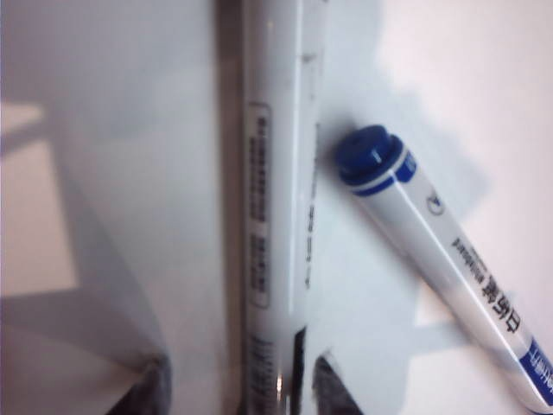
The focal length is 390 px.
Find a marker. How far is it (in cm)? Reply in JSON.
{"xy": [282, 36], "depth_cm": 6.7}
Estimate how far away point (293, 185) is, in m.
0.08
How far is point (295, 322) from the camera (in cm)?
8.8
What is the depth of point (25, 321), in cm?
8.8
